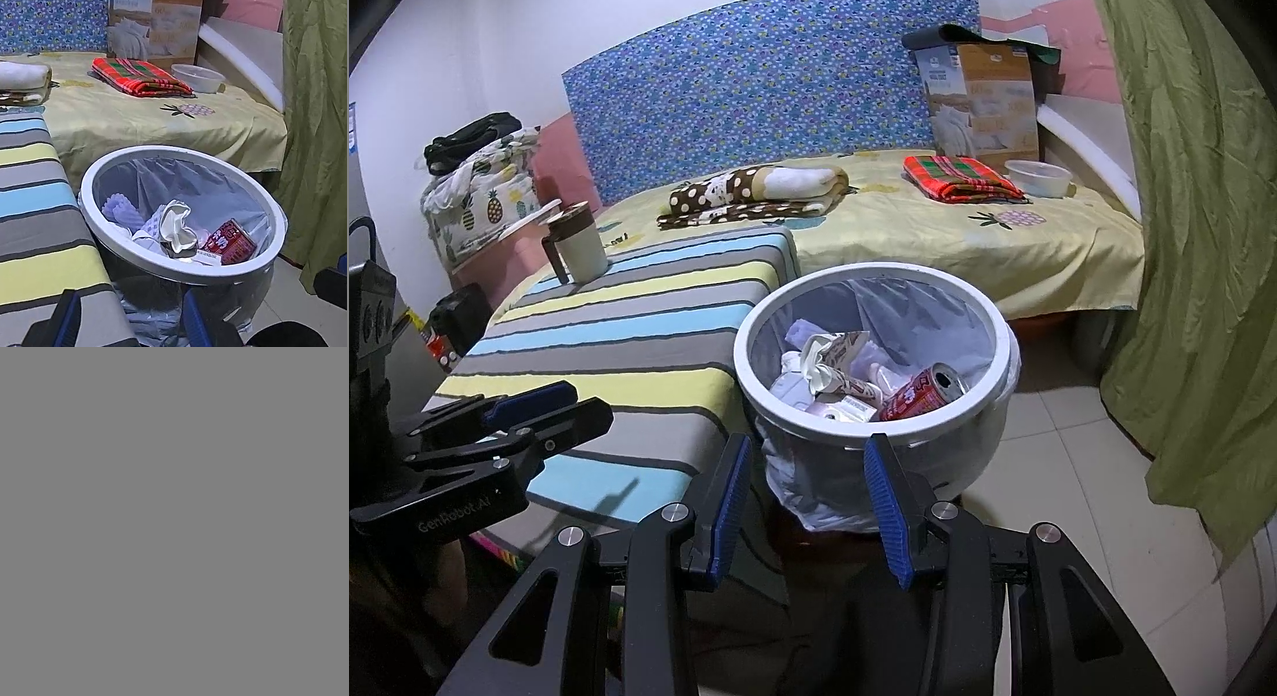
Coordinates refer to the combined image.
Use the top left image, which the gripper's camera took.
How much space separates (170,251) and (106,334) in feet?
0.400

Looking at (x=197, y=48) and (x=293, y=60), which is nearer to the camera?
(x=293, y=60)

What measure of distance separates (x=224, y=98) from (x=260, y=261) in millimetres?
946

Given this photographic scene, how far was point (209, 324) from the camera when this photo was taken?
0.291 feet

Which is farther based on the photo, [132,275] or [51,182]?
[51,182]

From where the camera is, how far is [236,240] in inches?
12.91

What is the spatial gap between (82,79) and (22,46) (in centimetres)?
56.1

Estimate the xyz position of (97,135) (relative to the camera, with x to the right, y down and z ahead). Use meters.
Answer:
(-0.170, -0.087, 0.647)

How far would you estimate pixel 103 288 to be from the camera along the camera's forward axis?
20.5cm

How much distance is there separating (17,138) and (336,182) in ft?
3.020

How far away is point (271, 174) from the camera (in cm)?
103.3

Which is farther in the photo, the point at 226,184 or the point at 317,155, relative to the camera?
the point at 317,155

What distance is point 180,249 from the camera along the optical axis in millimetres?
273

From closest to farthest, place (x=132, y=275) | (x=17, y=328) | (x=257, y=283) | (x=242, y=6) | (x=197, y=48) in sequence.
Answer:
1. (x=17, y=328)
2. (x=132, y=275)
3. (x=257, y=283)
4. (x=242, y=6)
5. (x=197, y=48)

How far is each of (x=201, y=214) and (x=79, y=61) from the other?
1120 mm

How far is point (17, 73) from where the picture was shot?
26.49 inches

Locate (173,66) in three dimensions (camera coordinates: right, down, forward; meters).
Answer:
(0.010, -0.474, 1.244)

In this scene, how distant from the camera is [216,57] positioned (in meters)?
1.328

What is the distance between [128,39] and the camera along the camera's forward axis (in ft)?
4.224

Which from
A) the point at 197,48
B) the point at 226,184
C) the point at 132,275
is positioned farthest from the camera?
the point at 197,48

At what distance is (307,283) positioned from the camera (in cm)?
94.2

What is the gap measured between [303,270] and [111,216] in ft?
2.946

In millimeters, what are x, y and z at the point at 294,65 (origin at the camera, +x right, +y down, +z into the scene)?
(437, -394, 938)
